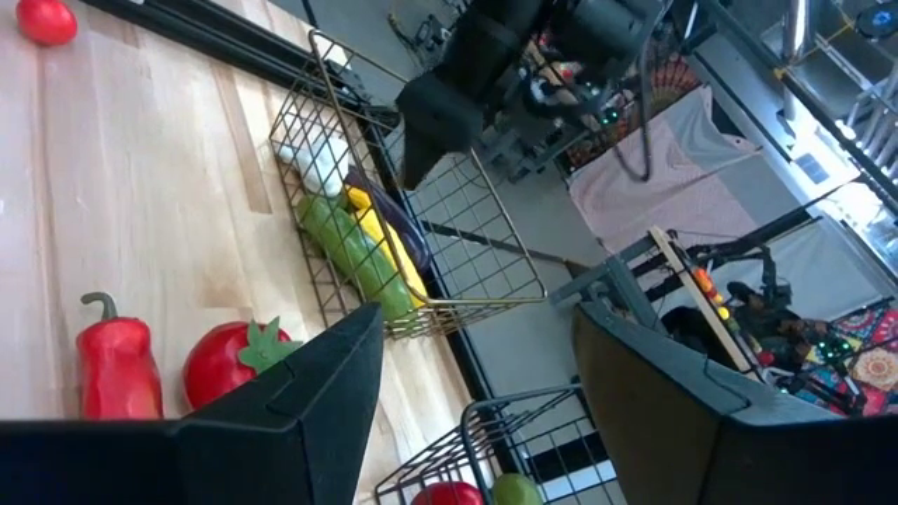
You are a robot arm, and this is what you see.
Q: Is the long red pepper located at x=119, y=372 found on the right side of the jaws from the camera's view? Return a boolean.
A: False
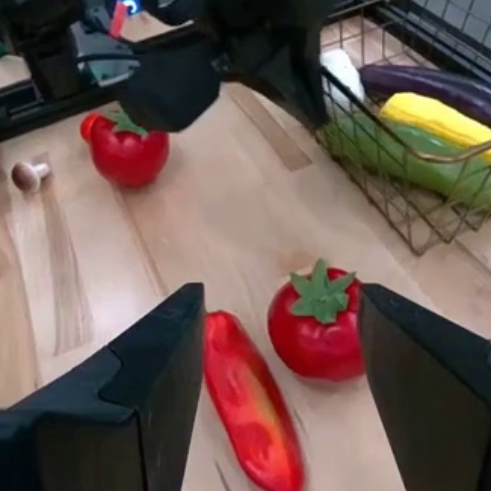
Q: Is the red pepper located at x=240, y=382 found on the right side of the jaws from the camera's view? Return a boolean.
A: False
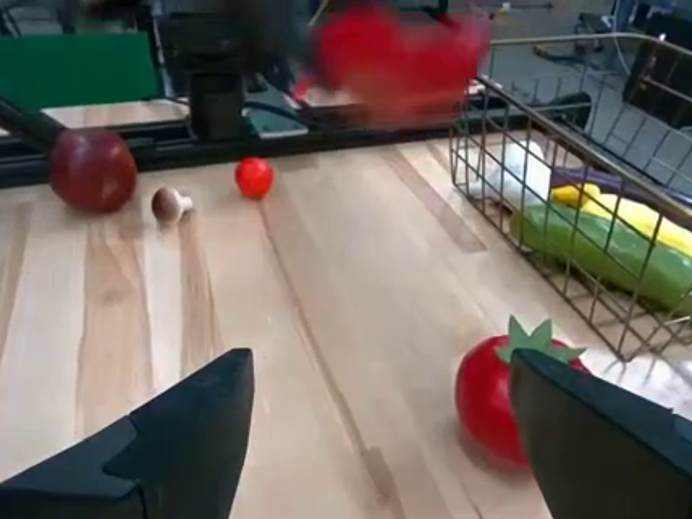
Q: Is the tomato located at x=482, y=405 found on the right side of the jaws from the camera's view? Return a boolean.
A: True
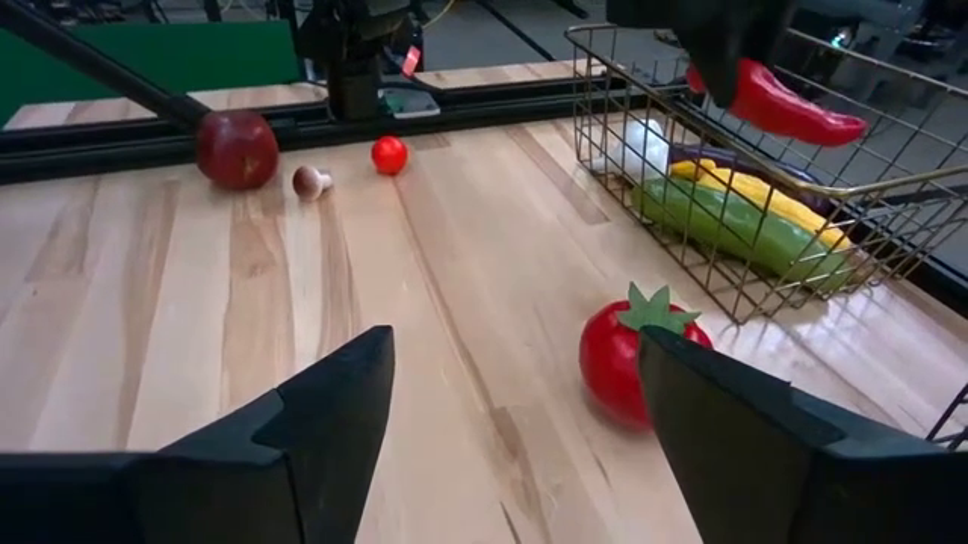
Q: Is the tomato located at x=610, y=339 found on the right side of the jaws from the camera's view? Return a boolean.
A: True
